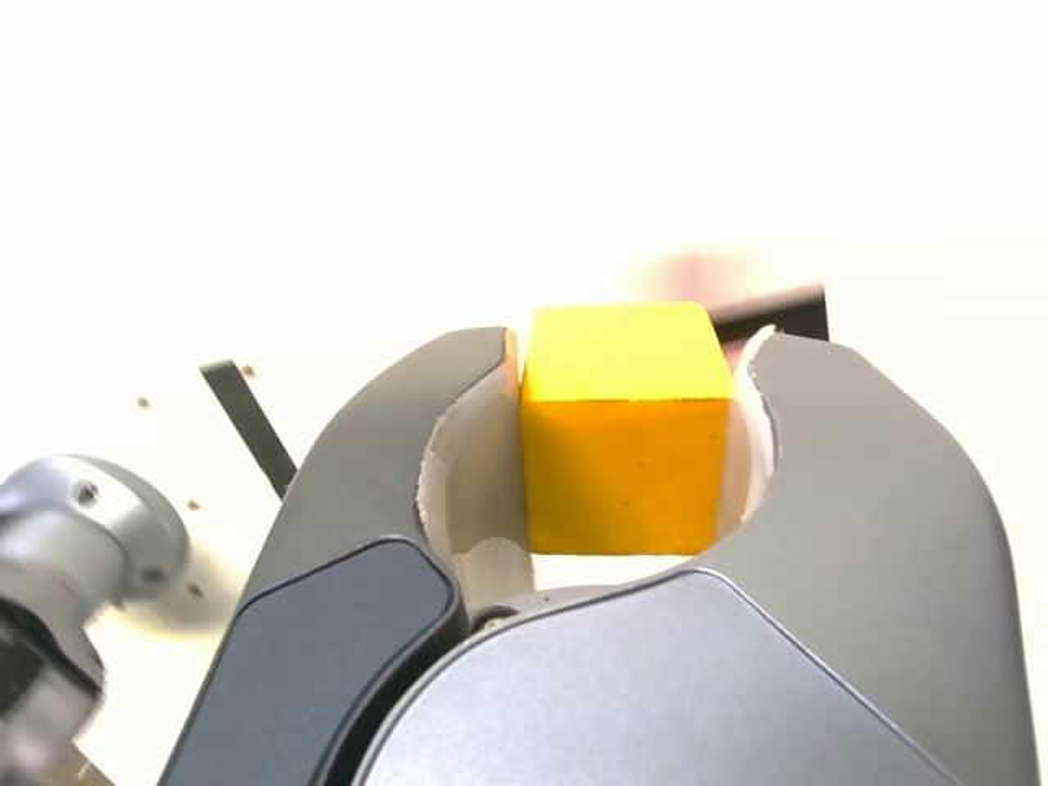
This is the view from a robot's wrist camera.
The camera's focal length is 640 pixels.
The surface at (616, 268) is 0.0 centimeters above the table.
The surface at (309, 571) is 21.5 centimeters above the table.
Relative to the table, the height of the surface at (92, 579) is 4.5 centimeters.
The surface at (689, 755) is 23.5 centimeters above the table.
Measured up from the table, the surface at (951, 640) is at 22.5 centimeters.
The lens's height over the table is 26.6 centimeters.
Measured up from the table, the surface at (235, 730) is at 23.2 centimeters.
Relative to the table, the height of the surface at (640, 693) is 23.0 centimeters.
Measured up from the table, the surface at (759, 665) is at 22.8 centimeters.
